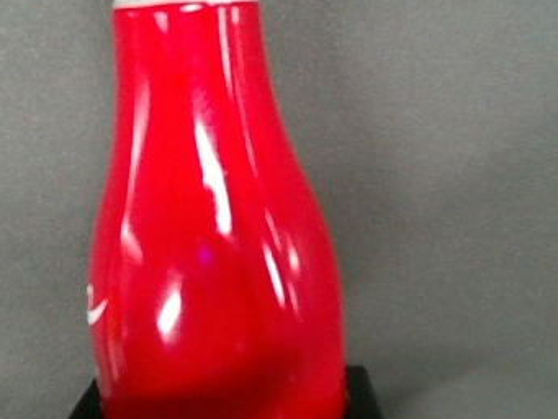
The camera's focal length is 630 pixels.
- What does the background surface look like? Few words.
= Plain matte grey surface
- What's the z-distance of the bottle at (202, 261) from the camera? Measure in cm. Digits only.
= 10.5
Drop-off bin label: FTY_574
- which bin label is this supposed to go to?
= It should go to the bin labelled FTY_574.
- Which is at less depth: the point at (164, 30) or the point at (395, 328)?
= point at (164, 30)
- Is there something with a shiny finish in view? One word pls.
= Yes
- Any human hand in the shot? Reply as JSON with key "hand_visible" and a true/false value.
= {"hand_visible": false}
